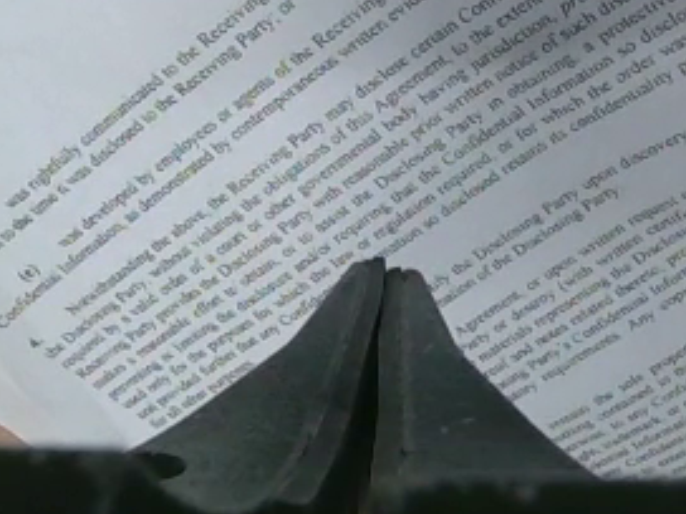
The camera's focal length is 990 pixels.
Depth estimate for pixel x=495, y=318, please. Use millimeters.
211 mm
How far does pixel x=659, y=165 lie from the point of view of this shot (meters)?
0.185 m
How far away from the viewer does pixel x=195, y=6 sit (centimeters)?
17.5 cm
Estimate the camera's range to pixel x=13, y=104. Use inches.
7.5 in
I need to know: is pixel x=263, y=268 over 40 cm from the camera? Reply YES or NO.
NO
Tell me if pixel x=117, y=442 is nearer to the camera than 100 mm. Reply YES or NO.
NO
